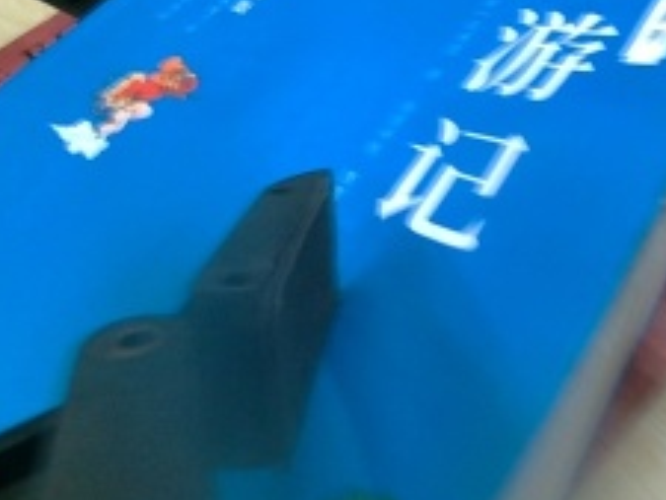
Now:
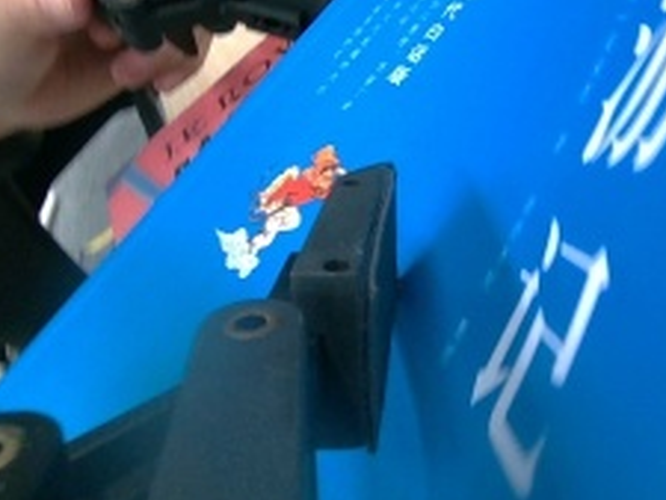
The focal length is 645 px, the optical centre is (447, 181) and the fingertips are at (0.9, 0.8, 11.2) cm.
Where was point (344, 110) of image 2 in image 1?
[189, 32]
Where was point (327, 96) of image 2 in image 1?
[169, 21]
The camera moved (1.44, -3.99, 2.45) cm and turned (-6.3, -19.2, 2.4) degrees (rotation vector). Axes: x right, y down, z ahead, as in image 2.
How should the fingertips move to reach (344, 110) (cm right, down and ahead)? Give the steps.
Same point in image 1: (189, 32)
Lens distortion: small
With the camera's turn undone = (189, 32) rotated by (6.3, 19.2, -2.4) degrees = (407, -25)
Disparity in y = -25 - 110 = -135 px
Pixels from centre = -25 - 181 = -206 px
Depth = (focal length * move down - pixels from centre * move ahead) / disparity = (645 * (-3.99) - (-206) * 2.45) / (-135) = (-2573.55 - (-504.7)) / (-135) = -2068.85 / (-135) = 15.3 cm
Right of the camera = (x - centre x) * depth / focal length = (344 - 447) * 15.3 / 645 = -2.4 cm
Down from the camera = (y - centre y) * depth / focal length = (110 - 181) * 15.3 / 645 = -1.7 cm
Offset = (right, down, depth) - fingertips = (-2.4, -1.7, 15.3) - (0.9, 0.8, 11.2) = (-3.3, -2.5, 4.1) cm
Between the fingers? no
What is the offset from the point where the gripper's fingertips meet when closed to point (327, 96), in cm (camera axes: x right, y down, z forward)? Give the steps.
Same point in image 1: (169, 21)
Lens distortion: small
With the camera's turn undone = (169, 21) rotated by (6.3, 19.2, -2.4) degrees = (389, -34)
Disparity in y = -34 - 96 = -130 px
Pixels from centre = -34 - 181 = -215 px
Depth = (focal length * move down - pixels from centre * move ahead) / disparity = (645 * (-3.99) - (-215) * 2.45) / (-130) = (-2573.55 - (-526.75)) / (-130) = -2046.8 / (-130) = 15.7 cm
Right of the camera = (x - centre x) * depth / focal length = (327 - 447) * 15.7 / 645 = -2.9 cm
Down from the camera = (y - centre y) * depth / focal length = (96 - 181) * 15.7 / 645 = -2.1 cm
Offset = (right, down, depth) - fingertips = (-2.9, -2.1, 15.7) - (0.9, 0.8, 11.2) = (-3.8, -2.9, 4.5) cm
Between the fingers? no
